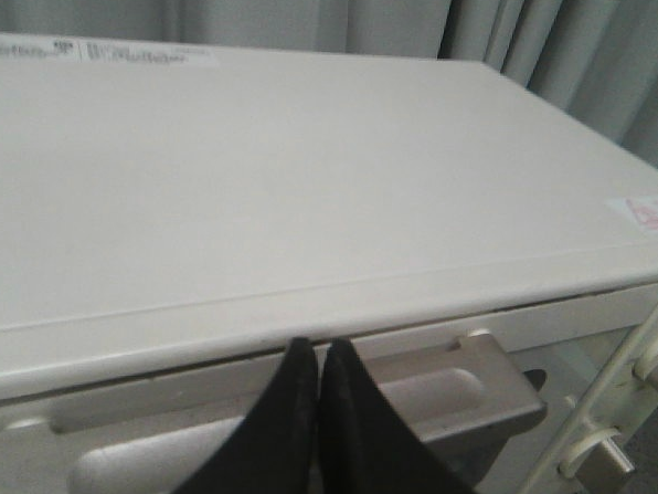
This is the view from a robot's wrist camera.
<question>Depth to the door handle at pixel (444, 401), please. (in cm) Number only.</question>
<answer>14</answer>
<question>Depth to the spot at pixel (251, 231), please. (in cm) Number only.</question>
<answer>16</answer>
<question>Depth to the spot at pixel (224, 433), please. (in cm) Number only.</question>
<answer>12</answer>
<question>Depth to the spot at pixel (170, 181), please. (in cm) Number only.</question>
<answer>17</answer>
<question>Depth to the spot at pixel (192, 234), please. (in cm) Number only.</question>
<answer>15</answer>
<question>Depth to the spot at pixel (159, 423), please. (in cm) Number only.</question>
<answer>12</answer>
